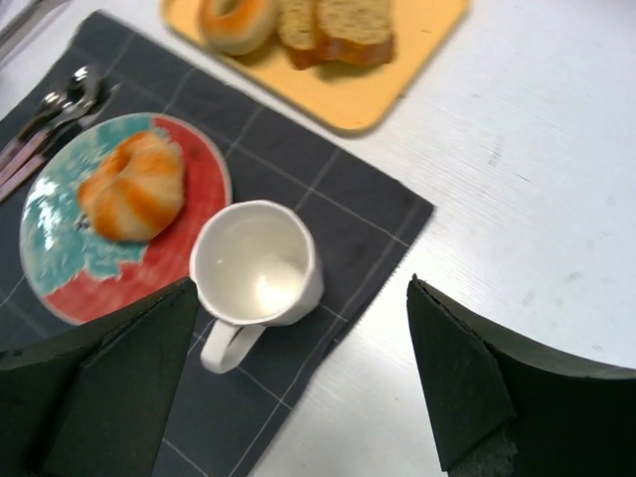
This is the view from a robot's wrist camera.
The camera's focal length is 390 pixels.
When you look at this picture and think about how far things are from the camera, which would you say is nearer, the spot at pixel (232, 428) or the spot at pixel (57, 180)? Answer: spot at pixel (232, 428)
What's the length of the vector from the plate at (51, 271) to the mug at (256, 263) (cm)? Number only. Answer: 21.3
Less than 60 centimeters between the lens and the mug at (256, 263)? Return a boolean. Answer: True
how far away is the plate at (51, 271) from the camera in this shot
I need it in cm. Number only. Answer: 37.6
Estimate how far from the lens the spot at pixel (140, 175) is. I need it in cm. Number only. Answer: 34.6
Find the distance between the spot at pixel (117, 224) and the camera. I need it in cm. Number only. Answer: 35.1
